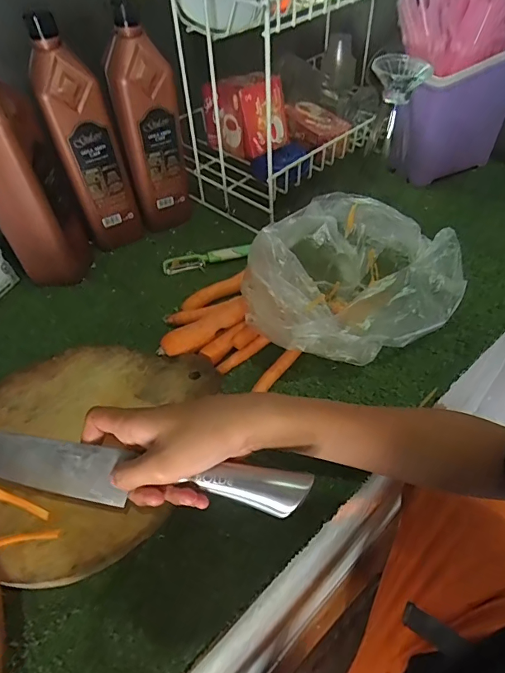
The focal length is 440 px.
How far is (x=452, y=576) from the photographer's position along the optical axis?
0.511 meters

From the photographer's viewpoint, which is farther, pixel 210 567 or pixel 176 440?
pixel 210 567

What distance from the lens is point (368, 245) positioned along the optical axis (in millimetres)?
572

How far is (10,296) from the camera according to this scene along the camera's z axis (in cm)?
59.6

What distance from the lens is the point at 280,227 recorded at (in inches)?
18.80

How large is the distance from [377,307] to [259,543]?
25.3 cm

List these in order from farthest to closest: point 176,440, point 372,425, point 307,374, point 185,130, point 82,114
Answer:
point 185,130
point 82,114
point 307,374
point 372,425
point 176,440

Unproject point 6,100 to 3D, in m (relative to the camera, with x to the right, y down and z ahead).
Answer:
(-0.244, -0.235, 0.473)

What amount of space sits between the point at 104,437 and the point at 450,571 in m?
0.449

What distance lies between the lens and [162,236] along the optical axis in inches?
26.45

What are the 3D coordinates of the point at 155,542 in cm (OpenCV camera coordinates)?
(-8.2, 17.7, 37.4)

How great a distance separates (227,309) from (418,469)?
0.908 ft

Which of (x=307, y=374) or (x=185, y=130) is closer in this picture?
(x=307, y=374)

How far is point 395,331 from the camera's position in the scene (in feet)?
1.423

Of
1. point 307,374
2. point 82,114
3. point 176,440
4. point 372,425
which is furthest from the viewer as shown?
point 82,114

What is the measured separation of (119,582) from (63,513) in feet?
0.247

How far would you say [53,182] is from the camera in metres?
0.543

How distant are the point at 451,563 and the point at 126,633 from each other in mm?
400

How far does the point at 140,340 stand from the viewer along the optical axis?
528 mm

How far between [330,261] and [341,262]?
1.6 centimetres

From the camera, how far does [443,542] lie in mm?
551

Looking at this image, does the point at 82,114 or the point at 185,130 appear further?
the point at 185,130

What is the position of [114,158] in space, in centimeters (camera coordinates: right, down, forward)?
(-17.2, -22.3, 58.5)
